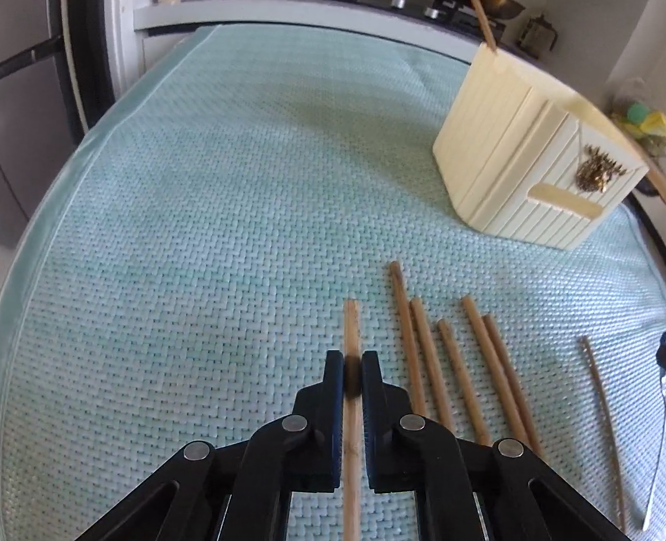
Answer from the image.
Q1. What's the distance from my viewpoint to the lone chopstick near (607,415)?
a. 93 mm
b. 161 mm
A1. b

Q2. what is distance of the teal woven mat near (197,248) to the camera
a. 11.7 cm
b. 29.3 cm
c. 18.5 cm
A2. c

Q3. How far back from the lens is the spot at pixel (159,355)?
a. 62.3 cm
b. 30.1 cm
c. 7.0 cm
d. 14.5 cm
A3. d

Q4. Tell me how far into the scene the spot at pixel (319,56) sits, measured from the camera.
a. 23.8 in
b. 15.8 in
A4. b

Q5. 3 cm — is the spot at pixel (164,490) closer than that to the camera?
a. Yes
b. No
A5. b

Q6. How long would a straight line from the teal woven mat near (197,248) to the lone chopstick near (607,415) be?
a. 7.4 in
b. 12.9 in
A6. b

